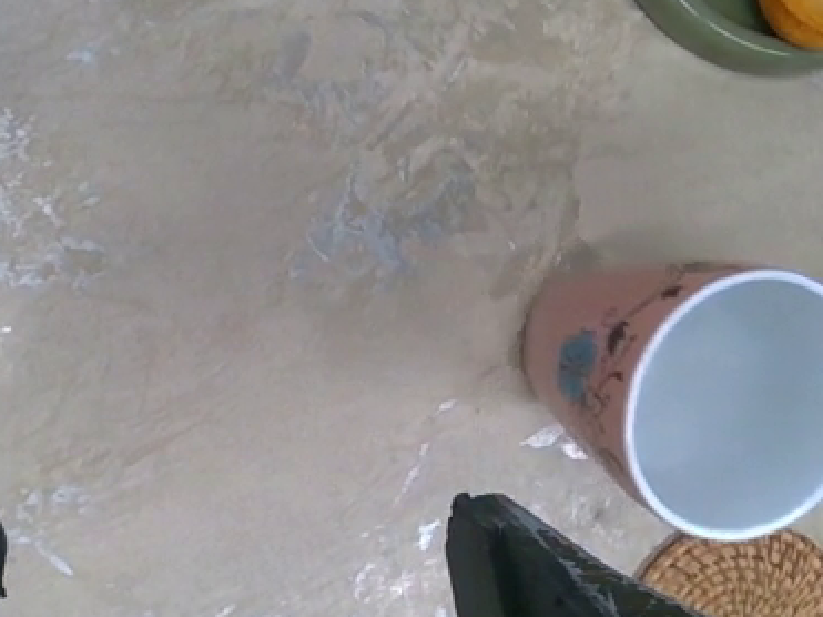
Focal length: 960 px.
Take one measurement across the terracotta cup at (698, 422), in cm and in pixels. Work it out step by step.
Real span ≈ 8.0 cm
Opposite edges: (698, 265), (698, 535)
Span in pixels = 535 − 265 = 270 px
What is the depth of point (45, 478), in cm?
34.8
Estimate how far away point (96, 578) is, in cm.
35.5
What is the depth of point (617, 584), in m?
0.11
